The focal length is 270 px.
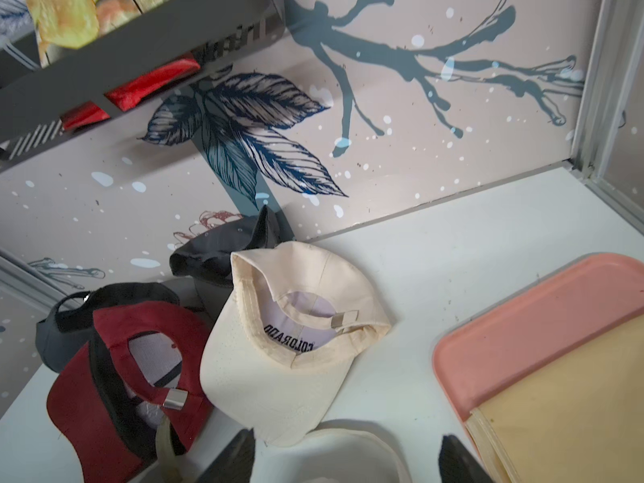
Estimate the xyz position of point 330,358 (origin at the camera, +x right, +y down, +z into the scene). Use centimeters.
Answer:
(1.3, 13.9, 34.8)

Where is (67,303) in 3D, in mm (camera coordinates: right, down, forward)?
(-416, 96, 495)

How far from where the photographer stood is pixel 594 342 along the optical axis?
0.249 meters

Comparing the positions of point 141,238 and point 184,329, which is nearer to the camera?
point 184,329

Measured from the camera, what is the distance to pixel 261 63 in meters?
0.428

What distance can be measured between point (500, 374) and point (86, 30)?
0.517 m

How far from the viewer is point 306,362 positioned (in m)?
0.360

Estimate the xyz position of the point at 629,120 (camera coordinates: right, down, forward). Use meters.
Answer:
(0.464, -0.169, 0.359)

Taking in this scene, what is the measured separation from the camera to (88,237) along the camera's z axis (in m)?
0.652

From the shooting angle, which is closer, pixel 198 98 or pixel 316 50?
pixel 316 50

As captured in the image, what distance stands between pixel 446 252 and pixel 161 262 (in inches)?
25.41

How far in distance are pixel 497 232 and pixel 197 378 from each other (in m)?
0.465

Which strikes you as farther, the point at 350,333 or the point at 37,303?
the point at 37,303

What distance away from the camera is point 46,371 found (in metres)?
0.635

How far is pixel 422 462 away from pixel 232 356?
0.812 feet

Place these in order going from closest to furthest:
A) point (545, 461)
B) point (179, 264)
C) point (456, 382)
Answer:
point (545, 461)
point (456, 382)
point (179, 264)

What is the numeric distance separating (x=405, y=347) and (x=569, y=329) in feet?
0.597

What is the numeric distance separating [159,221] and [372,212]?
0.457 metres

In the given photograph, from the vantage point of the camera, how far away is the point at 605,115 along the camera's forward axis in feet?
1.256

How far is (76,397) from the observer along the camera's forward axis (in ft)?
1.404

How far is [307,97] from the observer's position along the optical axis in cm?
45.4

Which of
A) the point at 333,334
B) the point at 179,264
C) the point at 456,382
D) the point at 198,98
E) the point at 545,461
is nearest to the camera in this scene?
the point at 545,461

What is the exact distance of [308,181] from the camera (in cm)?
54.7
